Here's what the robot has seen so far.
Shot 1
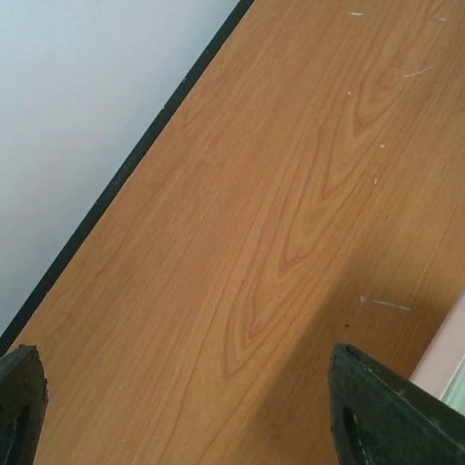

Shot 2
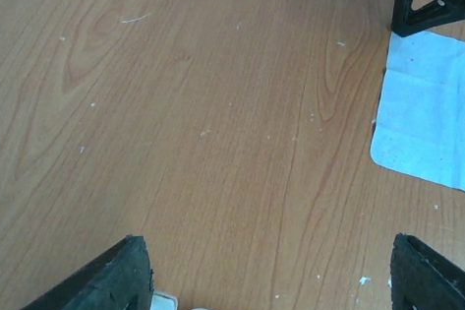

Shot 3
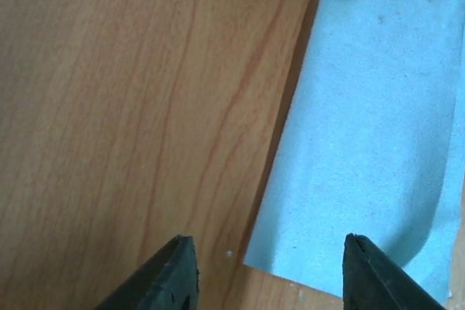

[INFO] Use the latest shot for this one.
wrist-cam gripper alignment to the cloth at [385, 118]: 0.04 m to the right and 0.01 m up
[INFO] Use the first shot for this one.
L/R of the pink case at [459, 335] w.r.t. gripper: Right
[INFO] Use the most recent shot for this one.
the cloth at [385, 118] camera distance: 0.14 m
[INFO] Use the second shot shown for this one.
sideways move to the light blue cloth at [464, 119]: 0.16 m to the right
